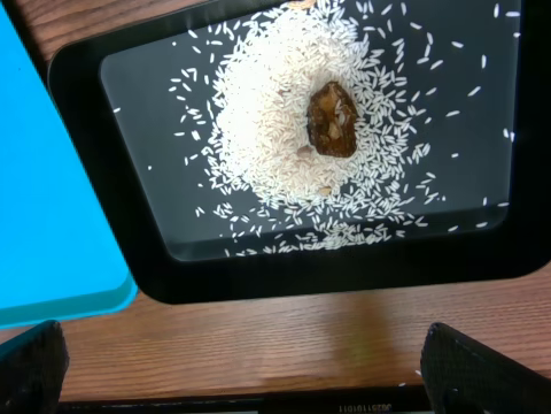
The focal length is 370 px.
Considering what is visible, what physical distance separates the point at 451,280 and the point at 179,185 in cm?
19.6

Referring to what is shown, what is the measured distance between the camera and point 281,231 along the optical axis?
0.922ft

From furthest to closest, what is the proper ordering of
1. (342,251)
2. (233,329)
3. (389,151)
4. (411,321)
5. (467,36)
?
(233,329) > (411,321) > (342,251) > (389,151) > (467,36)

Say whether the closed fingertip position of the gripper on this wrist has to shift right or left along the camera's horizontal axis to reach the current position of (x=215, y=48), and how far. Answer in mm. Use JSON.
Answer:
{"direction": "left", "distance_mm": 28}

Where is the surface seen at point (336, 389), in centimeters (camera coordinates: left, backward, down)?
(-5.4, -33.7, 16.2)

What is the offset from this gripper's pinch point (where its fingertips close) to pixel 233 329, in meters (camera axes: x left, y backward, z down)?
(0.030, -0.241, 0.076)

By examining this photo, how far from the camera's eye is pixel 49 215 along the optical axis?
0.972ft

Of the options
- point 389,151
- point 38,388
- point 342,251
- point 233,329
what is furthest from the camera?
point 233,329

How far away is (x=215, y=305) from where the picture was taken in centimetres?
32.5

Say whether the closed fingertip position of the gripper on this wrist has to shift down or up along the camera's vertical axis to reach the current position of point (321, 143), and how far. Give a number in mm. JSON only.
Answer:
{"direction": "up", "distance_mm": 72}

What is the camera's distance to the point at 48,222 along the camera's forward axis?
0.30 metres

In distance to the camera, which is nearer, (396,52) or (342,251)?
(396,52)

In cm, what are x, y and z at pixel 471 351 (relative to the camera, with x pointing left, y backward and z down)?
(-4.0, -8.0, 2.9)

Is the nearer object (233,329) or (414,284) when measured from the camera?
(414,284)

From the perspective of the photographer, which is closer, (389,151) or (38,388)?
(38,388)

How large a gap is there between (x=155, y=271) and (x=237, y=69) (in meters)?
0.16

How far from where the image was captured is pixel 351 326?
0.32 metres

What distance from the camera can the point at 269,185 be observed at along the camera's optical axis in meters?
0.26

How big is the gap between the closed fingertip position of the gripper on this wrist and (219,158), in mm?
179

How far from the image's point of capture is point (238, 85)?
0.23 m

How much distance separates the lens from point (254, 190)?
0.27m

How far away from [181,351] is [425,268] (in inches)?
9.32

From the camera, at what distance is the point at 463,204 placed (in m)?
0.26

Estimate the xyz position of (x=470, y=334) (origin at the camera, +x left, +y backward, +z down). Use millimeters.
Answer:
(-154, -309, 101)

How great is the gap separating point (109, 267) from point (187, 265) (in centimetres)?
7.5

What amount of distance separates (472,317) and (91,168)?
0.993ft

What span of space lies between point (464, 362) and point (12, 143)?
31.7cm
